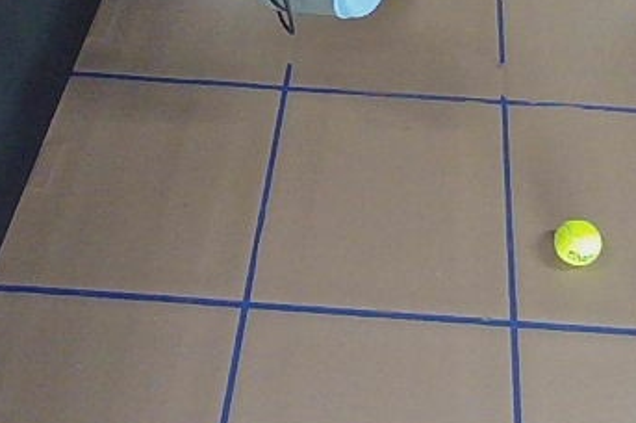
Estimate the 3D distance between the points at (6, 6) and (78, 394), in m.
0.662
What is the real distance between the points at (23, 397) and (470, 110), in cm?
81.7
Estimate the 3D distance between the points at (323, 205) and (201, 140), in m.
0.250
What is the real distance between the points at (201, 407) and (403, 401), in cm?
27.7
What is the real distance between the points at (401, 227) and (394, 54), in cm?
35.9
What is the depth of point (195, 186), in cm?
113.1
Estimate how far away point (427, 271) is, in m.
1.052
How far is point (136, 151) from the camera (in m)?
1.178
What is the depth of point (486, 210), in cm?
111.5
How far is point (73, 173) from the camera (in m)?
1.147
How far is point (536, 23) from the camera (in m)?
1.348
